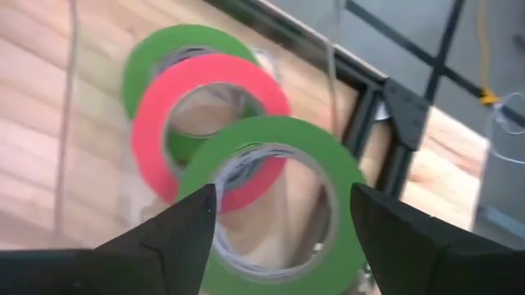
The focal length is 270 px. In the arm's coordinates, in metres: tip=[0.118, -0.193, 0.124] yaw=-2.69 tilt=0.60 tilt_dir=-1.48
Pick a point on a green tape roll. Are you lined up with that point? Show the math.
Green tape roll: pixel (281, 136)
Spot straight below the gripper: (244, 199)
Error right in the picture ≈ 0.013 m
Error up in the picture ≈ 0.037 m
Picture right, in the arm's axes = (cos(yaw), sin(yaw)) = (cos(-2.69), sin(-2.69)) = (-0.900, -0.436)
Picture up, in the arm's axes = (-sin(yaw), cos(yaw)) = (0.436, -0.900)
Move = error right · picture right + error up · picture up = 0.013 · (-0.900, -0.436) + 0.037 · (0.436, -0.900) = (0.004, -0.039) m
Target = tip + move = (0.118, -0.193) + (0.004, -0.039) = (0.122, -0.232) m
Length of the move = √(0.004² + (-0.039)²) = 0.039 m
Lined up (within 0.02 m)? 0.039 ≥ 0.02, so no
